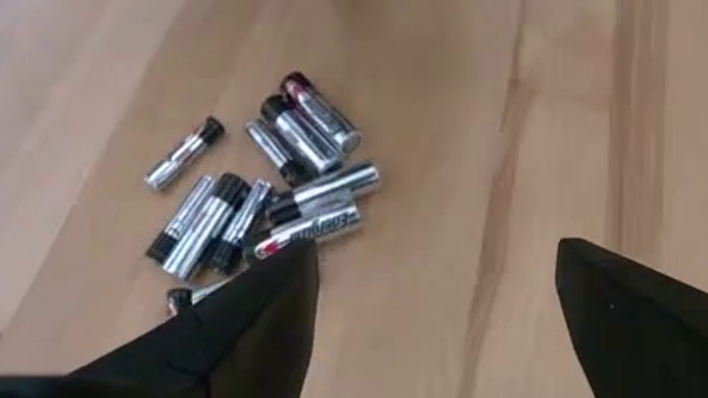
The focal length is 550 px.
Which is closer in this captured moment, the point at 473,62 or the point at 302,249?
the point at 302,249

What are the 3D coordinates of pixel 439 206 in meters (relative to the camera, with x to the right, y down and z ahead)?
(0.037, 0.003, 0.237)

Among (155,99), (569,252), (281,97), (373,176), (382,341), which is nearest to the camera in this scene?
(569,252)

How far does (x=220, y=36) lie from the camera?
0.997 feet

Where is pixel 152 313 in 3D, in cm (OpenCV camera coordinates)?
(-8.3, 4.7, 23.5)

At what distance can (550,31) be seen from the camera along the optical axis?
272mm

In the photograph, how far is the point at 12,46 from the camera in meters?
0.324

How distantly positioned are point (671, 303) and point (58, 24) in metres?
0.353

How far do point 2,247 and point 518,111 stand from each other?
0.806ft

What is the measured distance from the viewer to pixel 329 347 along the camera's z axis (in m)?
0.217

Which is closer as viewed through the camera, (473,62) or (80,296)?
(80,296)

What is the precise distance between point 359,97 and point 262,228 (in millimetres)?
81

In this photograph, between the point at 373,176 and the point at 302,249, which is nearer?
the point at 302,249

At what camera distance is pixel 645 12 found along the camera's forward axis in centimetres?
26.9

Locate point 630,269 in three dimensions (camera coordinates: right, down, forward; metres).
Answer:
(0.045, 0.011, 0.087)

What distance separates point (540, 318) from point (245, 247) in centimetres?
12.1

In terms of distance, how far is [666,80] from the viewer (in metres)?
0.249

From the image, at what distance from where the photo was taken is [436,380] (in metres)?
0.205

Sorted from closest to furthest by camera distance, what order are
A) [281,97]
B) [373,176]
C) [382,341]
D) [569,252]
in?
[569,252] < [382,341] < [373,176] < [281,97]

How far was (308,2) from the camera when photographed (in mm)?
306

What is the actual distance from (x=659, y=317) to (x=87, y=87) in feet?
0.992

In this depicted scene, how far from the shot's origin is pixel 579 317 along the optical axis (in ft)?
0.312

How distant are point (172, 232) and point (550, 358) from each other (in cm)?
16.1
